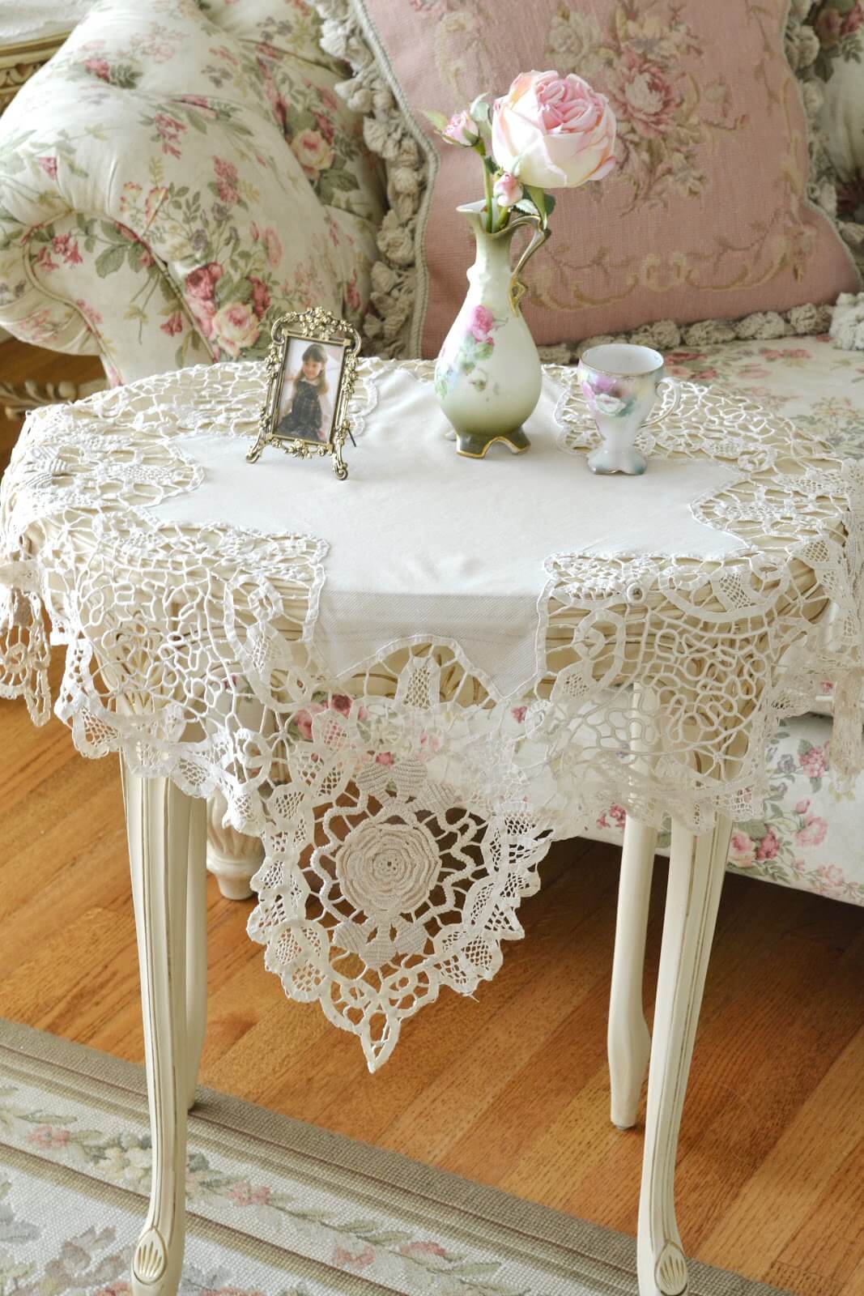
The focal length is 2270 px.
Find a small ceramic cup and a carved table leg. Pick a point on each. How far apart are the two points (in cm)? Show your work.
Small ceramic cup: pixel (622, 401), depth ≈ 154.7 cm
Carved table leg: pixel (630, 976), depth ≈ 180.0 cm
Gap in the image plane ≈ 43.0 cm
Depth gap = 180.0 − 154.7 = 25.3 cm
Distance = √(gap in the image plane² + depth gap²) = √(43.0² + 25.3²) = 49.9 cm
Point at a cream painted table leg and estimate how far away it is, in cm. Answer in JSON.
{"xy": [194, 945], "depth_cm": 178.5}
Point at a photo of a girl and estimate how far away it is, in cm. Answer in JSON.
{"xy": [308, 390], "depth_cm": 157.7}
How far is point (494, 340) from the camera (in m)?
1.56
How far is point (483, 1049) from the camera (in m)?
1.96
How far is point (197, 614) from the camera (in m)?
1.42
